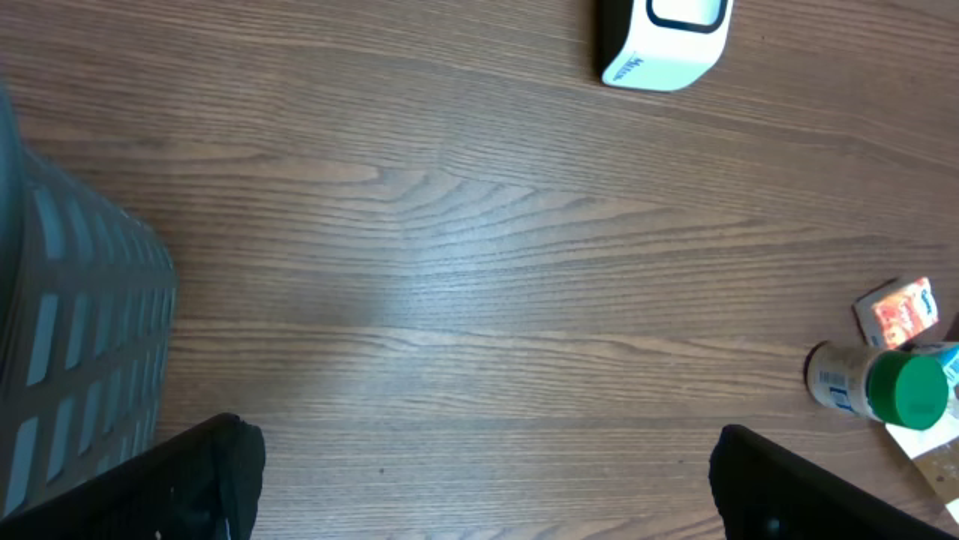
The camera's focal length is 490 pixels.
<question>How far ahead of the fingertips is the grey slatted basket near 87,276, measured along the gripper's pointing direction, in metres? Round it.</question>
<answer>0.09</answer>
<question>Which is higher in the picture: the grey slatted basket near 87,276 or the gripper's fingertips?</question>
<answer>the grey slatted basket near 87,276</answer>
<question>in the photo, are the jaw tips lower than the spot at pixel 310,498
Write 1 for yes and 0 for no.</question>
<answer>0</answer>
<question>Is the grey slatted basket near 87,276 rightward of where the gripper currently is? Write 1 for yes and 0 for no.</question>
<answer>0</answer>
